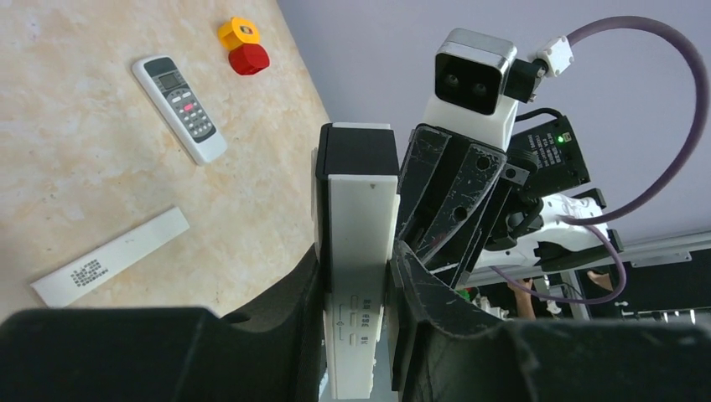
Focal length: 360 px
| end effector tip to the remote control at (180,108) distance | 14.7 inches |
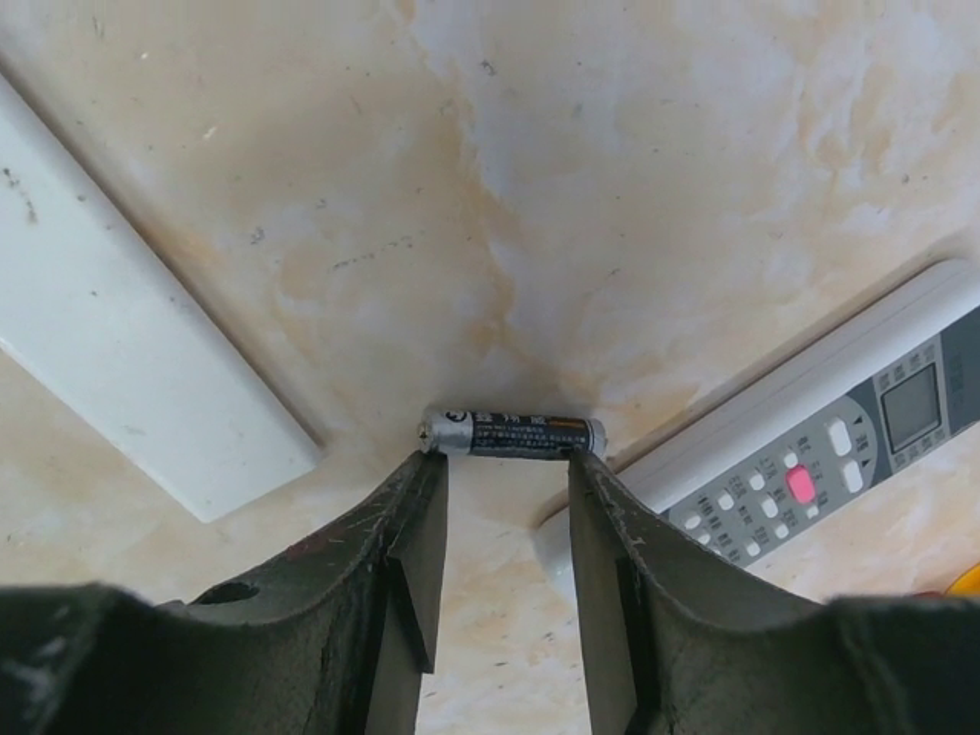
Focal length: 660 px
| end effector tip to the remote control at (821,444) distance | 3.3 inches |
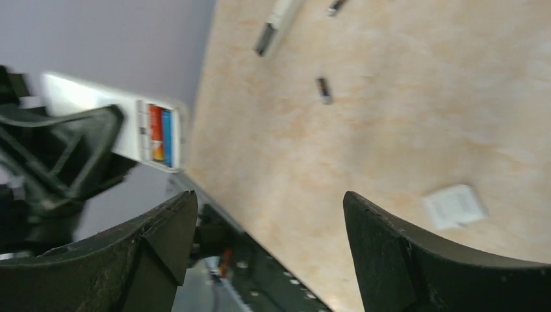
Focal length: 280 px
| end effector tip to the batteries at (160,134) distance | 3.9 inches |
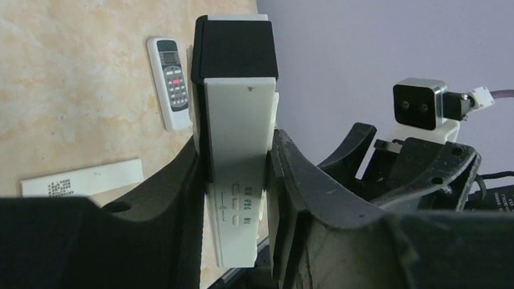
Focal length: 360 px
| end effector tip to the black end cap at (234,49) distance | 2.3 inches |
